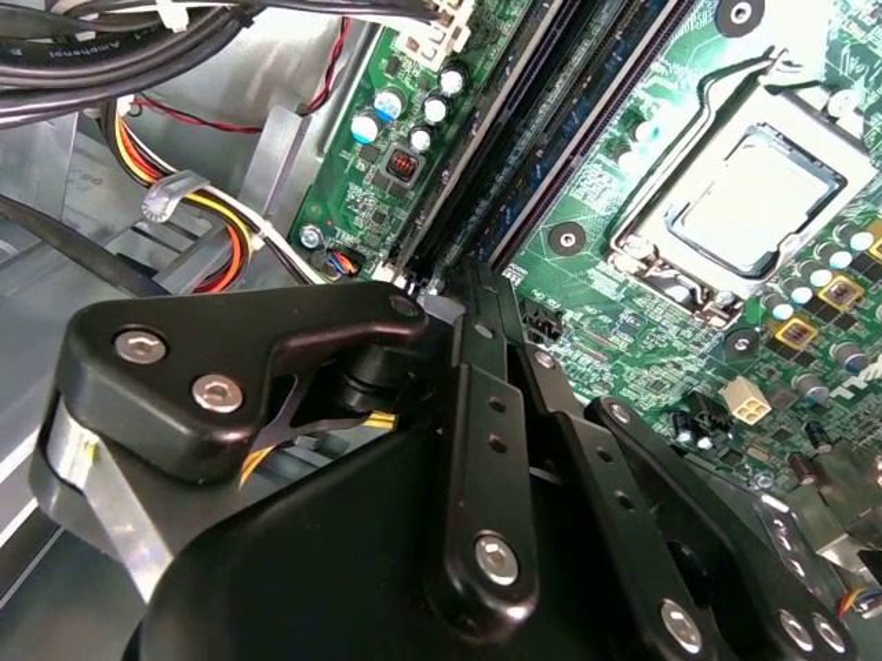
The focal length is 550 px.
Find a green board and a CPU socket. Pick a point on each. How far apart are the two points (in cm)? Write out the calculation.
Green board: pixel (629, 344), depth ≈ 19.7 cm
CPU socket: pixel (764, 168), depth ≈ 15.5 cm
Offset in the image plane ≈ 5.8 cm
Depth offset = 19.7 − 15.5 = 4.2 cm
Total distance = √(offset in the image plane² + depth offset²) = √(5.8² + 4.2²) = 7.2 cm
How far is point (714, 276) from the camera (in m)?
0.173
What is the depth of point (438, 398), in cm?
10.6
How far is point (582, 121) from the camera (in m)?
0.150
